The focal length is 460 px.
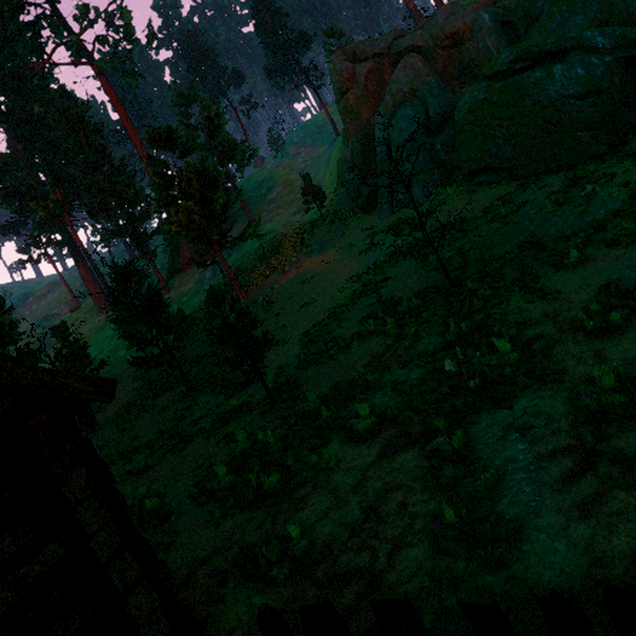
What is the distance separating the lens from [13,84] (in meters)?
45.3

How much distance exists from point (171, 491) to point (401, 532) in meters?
6.32

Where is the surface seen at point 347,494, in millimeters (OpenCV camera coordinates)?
(406, 2673, 7417)

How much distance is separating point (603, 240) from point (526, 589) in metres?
10.0

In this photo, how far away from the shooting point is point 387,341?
12.6 metres

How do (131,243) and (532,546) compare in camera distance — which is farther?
(131,243)

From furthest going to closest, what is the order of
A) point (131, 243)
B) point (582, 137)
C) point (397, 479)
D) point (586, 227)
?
point (131, 243)
point (582, 137)
point (586, 227)
point (397, 479)

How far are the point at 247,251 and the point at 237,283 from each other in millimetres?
14185

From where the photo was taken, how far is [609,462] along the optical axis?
224 inches

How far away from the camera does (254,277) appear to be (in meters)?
30.4

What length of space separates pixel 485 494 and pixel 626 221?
9.55 m

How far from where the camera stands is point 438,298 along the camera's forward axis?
13858 millimetres

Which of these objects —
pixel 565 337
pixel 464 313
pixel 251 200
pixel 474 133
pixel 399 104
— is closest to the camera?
pixel 565 337

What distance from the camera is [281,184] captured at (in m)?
55.3

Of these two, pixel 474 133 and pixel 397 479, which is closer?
pixel 397 479

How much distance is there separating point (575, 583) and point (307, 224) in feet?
99.8

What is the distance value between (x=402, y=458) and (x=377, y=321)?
266 inches

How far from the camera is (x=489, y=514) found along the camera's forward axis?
5771mm

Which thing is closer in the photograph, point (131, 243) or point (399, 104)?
point (399, 104)

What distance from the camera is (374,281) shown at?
723 inches

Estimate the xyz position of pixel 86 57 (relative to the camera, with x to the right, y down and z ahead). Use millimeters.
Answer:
(-27002, -30234, 48212)

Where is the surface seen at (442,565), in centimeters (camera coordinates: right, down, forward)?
(132, 265, 539)

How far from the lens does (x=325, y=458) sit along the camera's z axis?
28.7 ft
